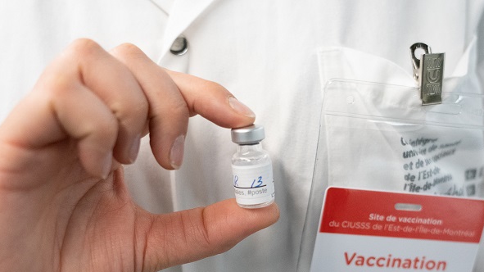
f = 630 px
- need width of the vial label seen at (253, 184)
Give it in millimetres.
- 21 millimetres
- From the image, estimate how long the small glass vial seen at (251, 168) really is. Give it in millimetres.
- 36 millimetres
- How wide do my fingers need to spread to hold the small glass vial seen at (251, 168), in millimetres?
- 18 millimetres
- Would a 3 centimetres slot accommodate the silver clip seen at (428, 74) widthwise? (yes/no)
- yes
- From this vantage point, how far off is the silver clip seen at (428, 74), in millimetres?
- 293 millimetres
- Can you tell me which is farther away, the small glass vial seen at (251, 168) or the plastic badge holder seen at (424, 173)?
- the plastic badge holder
